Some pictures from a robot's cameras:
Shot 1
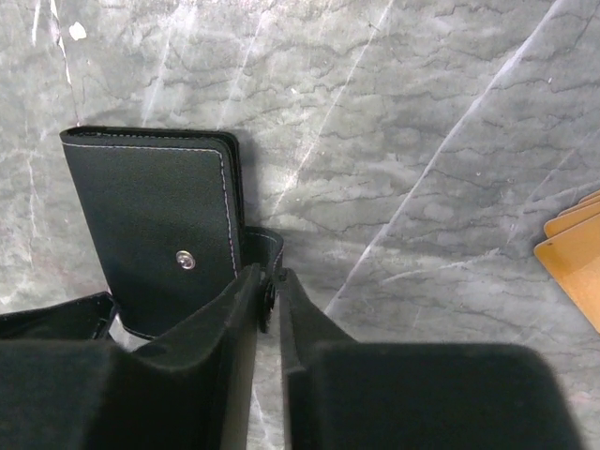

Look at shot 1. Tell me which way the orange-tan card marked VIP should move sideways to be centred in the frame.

Left.

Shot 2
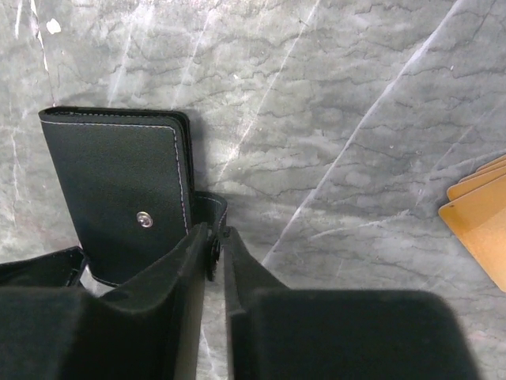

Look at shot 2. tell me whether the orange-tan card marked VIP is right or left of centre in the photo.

Right.

